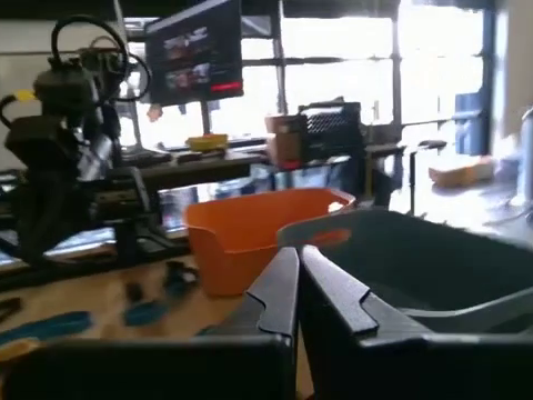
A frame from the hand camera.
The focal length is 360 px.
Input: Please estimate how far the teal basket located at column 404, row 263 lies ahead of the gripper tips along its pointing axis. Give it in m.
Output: 0.336
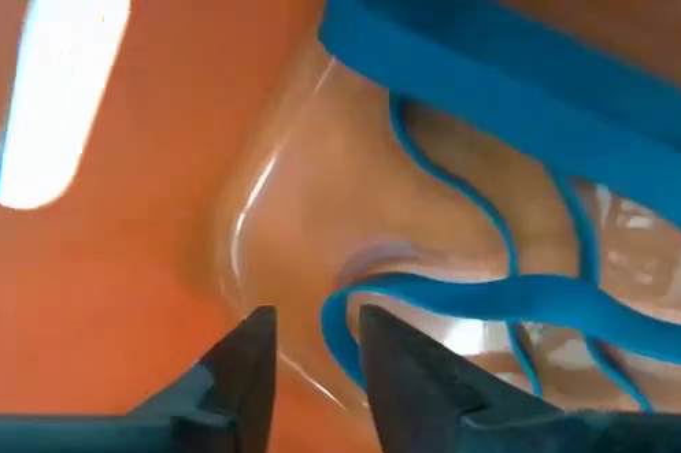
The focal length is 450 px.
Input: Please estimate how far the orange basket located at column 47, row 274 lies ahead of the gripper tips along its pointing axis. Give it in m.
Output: 0.022
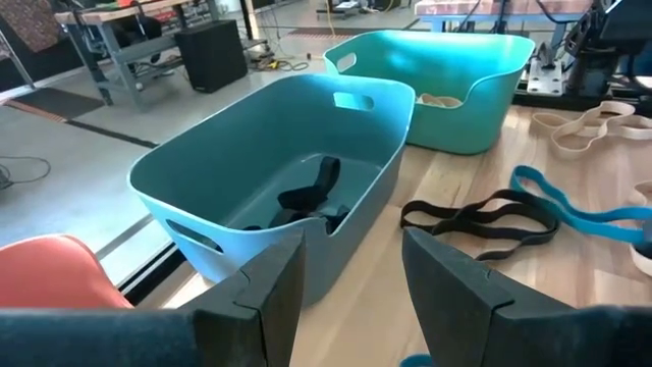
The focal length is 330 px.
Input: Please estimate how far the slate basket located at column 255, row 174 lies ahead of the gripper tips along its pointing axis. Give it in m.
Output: 0.302
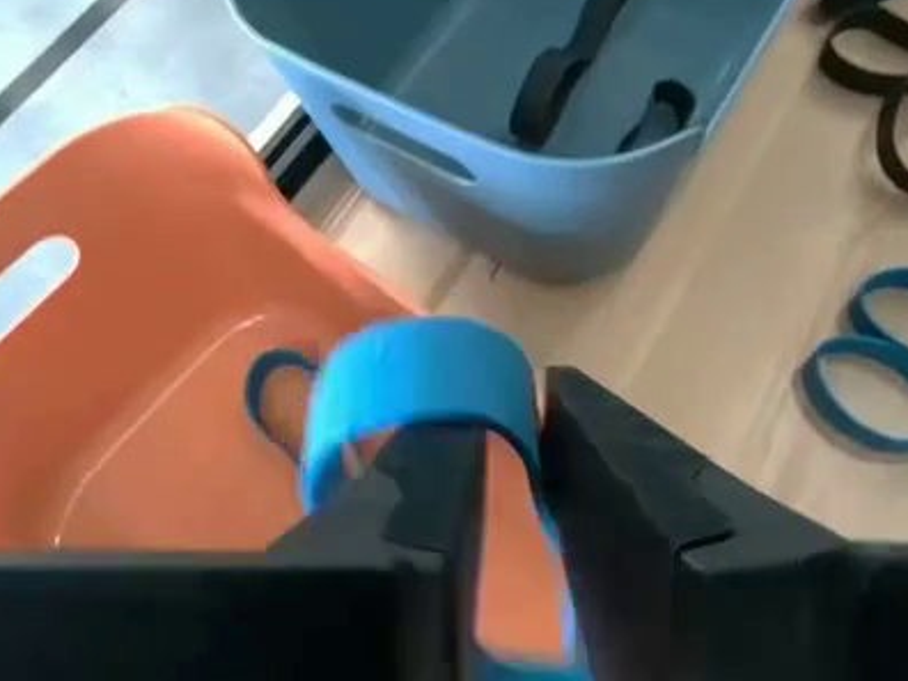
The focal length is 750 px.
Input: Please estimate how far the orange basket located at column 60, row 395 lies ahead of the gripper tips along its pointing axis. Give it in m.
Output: 0.157
